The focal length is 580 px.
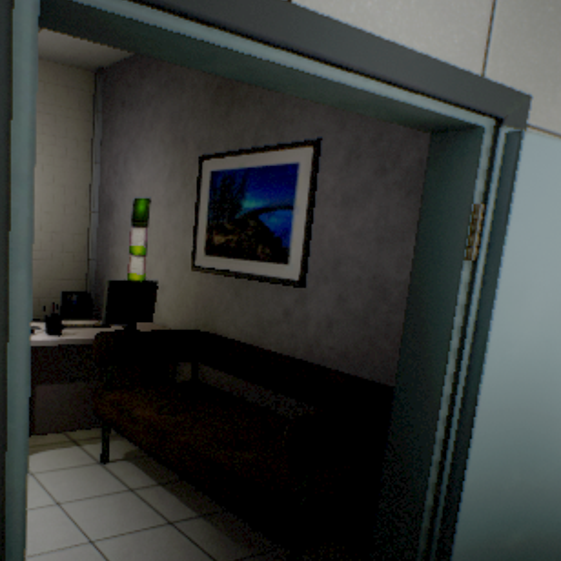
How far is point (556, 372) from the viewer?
7.69 feet

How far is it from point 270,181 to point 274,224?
297 mm

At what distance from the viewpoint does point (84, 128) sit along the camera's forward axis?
6217 mm

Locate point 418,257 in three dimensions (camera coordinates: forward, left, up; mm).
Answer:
(2226, -478, 66)

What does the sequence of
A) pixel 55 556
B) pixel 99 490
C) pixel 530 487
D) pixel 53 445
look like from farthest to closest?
pixel 53 445, pixel 99 490, pixel 55 556, pixel 530 487

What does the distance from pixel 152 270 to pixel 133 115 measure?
4.92 feet

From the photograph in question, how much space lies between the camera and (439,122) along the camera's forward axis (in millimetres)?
2041

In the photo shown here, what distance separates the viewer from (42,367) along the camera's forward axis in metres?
3.97

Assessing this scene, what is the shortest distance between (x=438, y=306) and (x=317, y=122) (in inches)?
76.5

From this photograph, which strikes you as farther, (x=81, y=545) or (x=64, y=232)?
(x=64, y=232)

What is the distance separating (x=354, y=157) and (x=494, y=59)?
149 centimetres

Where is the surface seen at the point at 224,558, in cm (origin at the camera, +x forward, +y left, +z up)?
(292, 29, -147)

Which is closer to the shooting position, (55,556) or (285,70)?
(285,70)

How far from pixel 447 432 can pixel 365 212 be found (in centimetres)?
161

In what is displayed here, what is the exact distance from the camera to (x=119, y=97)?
5.80 m

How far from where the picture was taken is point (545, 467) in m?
2.39

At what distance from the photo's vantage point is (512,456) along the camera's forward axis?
2.25 metres

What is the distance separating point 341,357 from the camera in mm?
3520

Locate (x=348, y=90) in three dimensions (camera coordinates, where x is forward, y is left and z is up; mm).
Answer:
(1692, -168, 499)

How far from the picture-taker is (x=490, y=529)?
2.23 m

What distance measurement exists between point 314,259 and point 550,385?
1693mm

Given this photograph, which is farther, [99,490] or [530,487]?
[99,490]

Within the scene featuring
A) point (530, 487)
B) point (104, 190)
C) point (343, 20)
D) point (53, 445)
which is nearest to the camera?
point (343, 20)
